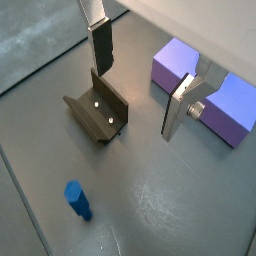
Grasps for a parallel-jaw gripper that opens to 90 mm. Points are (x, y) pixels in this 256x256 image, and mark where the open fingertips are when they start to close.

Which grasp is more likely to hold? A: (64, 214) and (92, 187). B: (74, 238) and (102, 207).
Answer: A

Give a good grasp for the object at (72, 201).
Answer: [[65, 216], [90, 185]]

